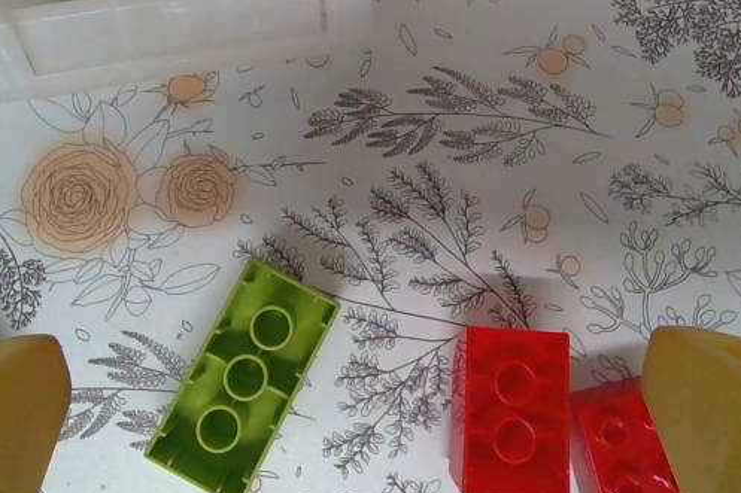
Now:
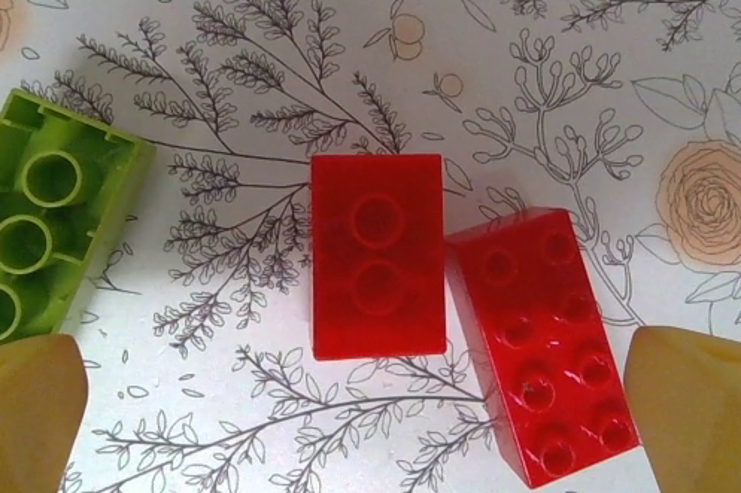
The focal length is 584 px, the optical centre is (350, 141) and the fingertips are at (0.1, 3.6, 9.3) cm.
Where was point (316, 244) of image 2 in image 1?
[467, 399]
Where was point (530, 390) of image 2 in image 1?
out of view
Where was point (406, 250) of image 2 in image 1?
[537, 411]
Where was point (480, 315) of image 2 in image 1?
[597, 471]
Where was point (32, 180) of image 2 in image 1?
[257, 328]
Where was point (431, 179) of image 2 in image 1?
[560, 353]
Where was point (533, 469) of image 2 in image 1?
out of view
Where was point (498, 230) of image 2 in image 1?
[613, 399]
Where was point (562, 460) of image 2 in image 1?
out of view
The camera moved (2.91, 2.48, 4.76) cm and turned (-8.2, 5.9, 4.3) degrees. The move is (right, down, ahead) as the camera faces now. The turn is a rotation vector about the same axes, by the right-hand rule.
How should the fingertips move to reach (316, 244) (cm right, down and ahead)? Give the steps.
Match in image 1: (467, 399)
Lens distortion: small
With the camera's turn undone = (467, 399) rotated by (8.2, -5.9, -4.3) degrees = (416, 295)
Disparity in x = 416 - 316 = 100 px
Pixels from centre = 416 - 350 = 66 px
Depth = (focal length * move right - pixels from centre * move ahead) / disparity = (584 * 2.91 - 66 * 4.76) / 100 = (1699.44 - 314.16) / 100 = 1385.28 / 100 = 13.9 cm
Right of the camera = (x - centre x) * depth / focal length = (316 - 350) * 13.9 / 584 = -0.8 cm
Down from the camera = (y - centre y) * depth / focal length = (244 - 141) * 13.9 / 584 = 2.5 cm
From the fingertips = (right, down, depth) - fingertips = (-0.8, 2.5, 13.9) - (0.1, 3.6, 9.3) = (-0.9, -1.1, 4.6) cm
Between the fingers? no
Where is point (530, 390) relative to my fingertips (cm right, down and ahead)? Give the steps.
Match in image 1: out of view, so can't triangulate
Estimated depth ≈ 14.2 cm
Right of the camera = (x - centre x) * depth / focal length = (530 - 350) * 14.2 / 584 = 4.4 cm
Down from the camera = (y - centre y) * depth / focal length = (390 - 141) * 14.2 / 584 = 6.1 cm
From the fingertips = (right, down, depth) - fingertips = (4.4, 6.1, 14.2) - (0.1, 3.6, 9.3) = (4.3, 2.5, 4.9) cm
Between the fingers? no
